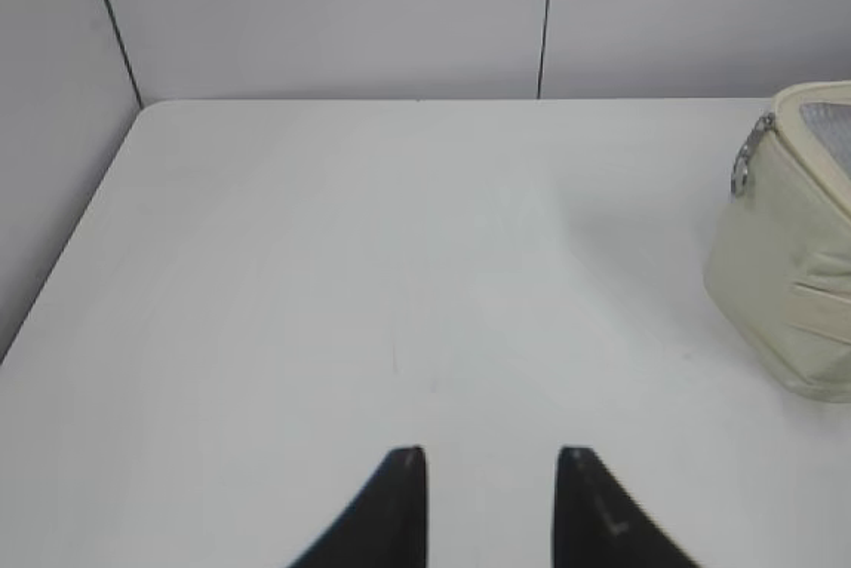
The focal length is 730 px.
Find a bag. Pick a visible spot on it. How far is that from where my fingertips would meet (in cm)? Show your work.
Where the fingertips would meet: at (491, 513), depth ~ 12.0 cm
Bag: at (832, 279), depth ~ 40.0 cm
Forward = object depth - fingertip depth = 40.0 - 12.0 = 28.0 cm
Right of the fingertips ~ 19.2 cm
Down from the fingertips ~ -4.5 cm
Straight-line distance = sqrt(forward**2 + right**2 + down**2) = sqrt(28.0**2 + 19.2**2 + (-4.5)**2) = 34.2 cm
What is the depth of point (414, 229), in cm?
57.8
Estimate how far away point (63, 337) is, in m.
0.490
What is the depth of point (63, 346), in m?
0.485
